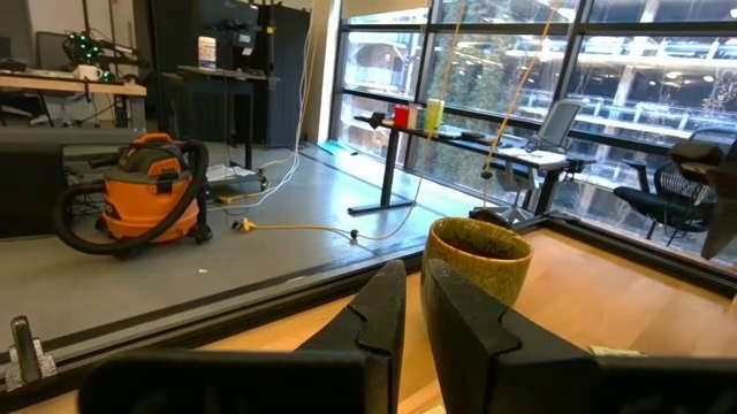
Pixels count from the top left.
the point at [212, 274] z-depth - 6.9ft
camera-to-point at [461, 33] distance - 12.6ft
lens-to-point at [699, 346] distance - 1.5ft
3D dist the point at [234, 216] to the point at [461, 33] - 9.5ft
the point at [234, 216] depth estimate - 9.6ft
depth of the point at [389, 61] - 15.1ft
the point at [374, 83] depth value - 15.8ft
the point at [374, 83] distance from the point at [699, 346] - 15.6ft
